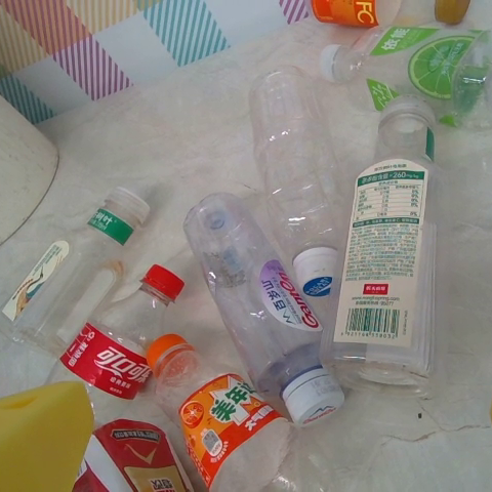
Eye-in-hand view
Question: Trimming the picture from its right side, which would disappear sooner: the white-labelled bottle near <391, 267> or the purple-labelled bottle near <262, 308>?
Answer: the white-labelled bottle

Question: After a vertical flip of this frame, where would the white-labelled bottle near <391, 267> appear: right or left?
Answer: right

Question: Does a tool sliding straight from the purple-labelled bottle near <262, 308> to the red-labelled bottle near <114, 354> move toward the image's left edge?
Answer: yes

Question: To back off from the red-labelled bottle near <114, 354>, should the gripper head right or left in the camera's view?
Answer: right

